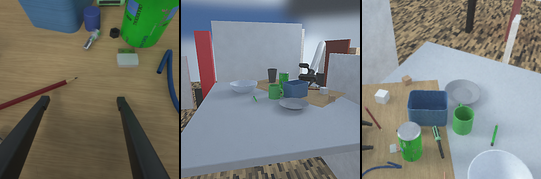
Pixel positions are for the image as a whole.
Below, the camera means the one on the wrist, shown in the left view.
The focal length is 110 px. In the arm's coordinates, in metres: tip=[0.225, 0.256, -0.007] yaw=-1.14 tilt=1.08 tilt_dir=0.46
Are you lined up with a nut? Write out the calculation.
Nut: at (114, 31)
Spot straight below the gripper: (84, 101)
Error right in the image: about 0.048 m
Error up in the image: about 0.123 m
Image right, in the arm's axes = (cos(yaw), sin(yaw)) = (cos(-1.14), sin(-1.14)) = (0.418, -0.909)
Image up, in the arm's axes = (-sin(yaw), cos(yaw)) = (0.909, 0.418)
Move = error right * image right + error up * image up = 0.048 * (0.418, -0.909) + 0.123 * (0.909, 0.418) = (0.132, 0.008) m
New position = tip + move = (0.225, 0.256) + (0.132, 0.008) = (0.357, 0.264) m
Length of the move = sqrt(0.132^2 + 0.008^2) = 0.132 m
Lined up (within 0.02 m)? 0.132 >= 0.02, so no
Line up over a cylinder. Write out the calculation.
Cylinder: at (92, 18)
Spot straight below the gripper: (84, 101)
Error right in the image: about 0.009 m
Error up in the image: about 0.125 m
Image right, in the arm's axes = (cos(yaw), sin(yaw)) = (cos(-1.14), sin(-1.14)) = (0.418, -0.909)
Image up, in the arm's axes = (-sin(yaw), cos(yaw)) = (0.909, 0.418)
Move = error right * image right + error up * image up = 0.009 * (0.418, -0.909) + 0.125 * (0.909, 0.418) = (0.117, 0.044) m
New position = tip + move = (0.225, 0.256) + (0.117, 0.044) = (0.342, 0.300) m
Length of the move = sqrt(0.117^2 + 0.044^2) = 0.125 m
Lined up to begin with (within 0.02 m)? 0.125 >= 0.02, so no
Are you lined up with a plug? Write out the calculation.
Plug: at (127, 58)
Spot straight below the gripper: (84, 101)
Error right in the image: about 0.061 m
Error up in the image: about 0.061 m
Image right, in the arm's axes = (cos(yaw), sin(yaw)) = (cos(-1.14), sin(-1.14)) = (0.418, -0.909)
Image up, in the arm's axes = (-sin(yaw), cos(yaw)) = (0.909, 0.418)
Move = error right * image right + error up * image up = 0.061 * (0.418, -0.909) + 0.061 * (0.909, 0.418) = (0.081, -0.030) m
New position = tip + move = (0.225, 0.256) + (0.081, -0.030) = (0.306, 0.226) m
Length of the move = sqrt(0.081^2 + (-0.030)^2) = 0.086 m
Lined up (within 0.02 m)? 0.086 >= 0.02, so no
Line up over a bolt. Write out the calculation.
Bolt: at (93, 37)
Spot straight below the gripper: (84, 101)
Error right in the image: about 0.011 m
Error up in the image: about 0.101 m
Image right, in the arm's axes = (cos(yaw), sin(yaw)) = (cos(-1.14), sin(-1.14)) = (0.418, -0.909)
Image up, in the arm's axes = (-sin(yaw), cos(yaw)) = (0.909, 0.418)
Move = error right * image right + error up * image up = 0.011 * (0.418, -0.909) + 0.101 * (0.909, 0.418) = (0.096, 0.032) m
New position = tip + move = (0.225, 0.256) + (0.096, 0.032) = (0.321, 0.288) m
Length of the move = sqrt(0.096^2 + 0.032^2) = 0.101 m
Lined up to begin with (within 0.02 m)? 0.101 >= 0.02, so no
